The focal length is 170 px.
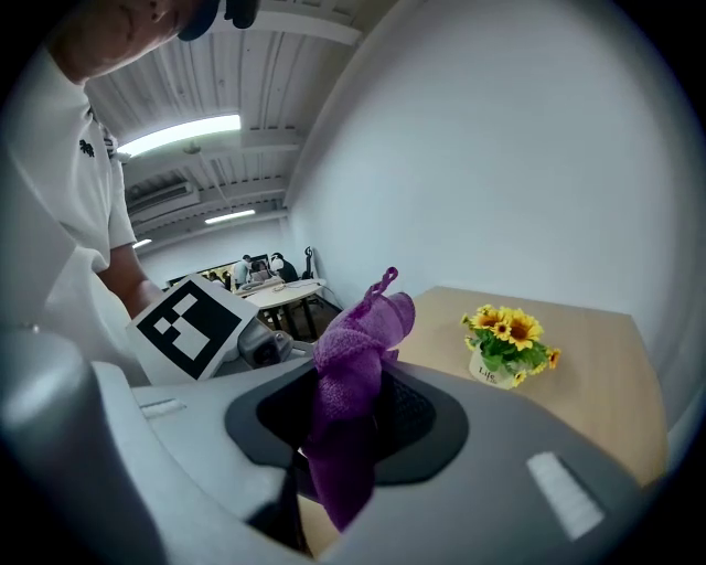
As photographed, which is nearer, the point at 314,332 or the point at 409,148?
the point at 409,148

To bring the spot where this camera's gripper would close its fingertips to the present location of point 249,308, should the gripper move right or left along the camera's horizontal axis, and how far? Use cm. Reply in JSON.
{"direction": "left", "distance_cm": 7.1}

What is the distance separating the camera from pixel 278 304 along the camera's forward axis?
1.36m

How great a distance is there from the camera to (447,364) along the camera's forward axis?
0.38 metres

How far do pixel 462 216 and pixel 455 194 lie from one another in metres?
0.12

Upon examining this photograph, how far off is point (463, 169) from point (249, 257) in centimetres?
458.6

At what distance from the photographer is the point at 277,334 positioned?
0.12 meters

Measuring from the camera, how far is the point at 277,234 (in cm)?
460.5

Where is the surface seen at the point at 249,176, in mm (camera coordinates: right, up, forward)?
(-2152, 2168, 2832)

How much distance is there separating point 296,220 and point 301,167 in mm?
1191

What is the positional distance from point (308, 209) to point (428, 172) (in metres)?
2.16

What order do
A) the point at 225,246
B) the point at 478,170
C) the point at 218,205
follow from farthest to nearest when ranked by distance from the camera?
the point at 225,246 → the point at 218,205 → the point at 478,170

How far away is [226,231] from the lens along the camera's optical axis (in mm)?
3887

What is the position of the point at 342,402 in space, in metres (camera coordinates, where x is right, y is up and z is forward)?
(-0.005, -0.064, 0.076)

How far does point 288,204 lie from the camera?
3626 millimetres

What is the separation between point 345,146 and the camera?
128.6 cm

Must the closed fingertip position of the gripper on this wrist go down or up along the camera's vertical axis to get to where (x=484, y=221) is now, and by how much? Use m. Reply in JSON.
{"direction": "up", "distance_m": 0.313}

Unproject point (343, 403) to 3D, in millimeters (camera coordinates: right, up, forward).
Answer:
(-5, -65, 76)

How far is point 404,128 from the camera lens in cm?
76.8

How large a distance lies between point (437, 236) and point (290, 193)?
338.9 cm

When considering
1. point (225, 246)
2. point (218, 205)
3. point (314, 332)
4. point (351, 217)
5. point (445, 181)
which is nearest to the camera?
point (445, 181)

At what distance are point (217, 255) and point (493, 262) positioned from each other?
5477mm

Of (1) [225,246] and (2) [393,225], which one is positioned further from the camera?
(1) [225,246]

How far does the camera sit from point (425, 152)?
0.73 meters

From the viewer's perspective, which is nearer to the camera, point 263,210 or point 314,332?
point 314,332

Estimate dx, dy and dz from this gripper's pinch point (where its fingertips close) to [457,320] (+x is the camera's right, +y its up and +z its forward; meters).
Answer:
(0.398, -0.101, 0.450)

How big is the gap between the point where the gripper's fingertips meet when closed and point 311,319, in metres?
1.89
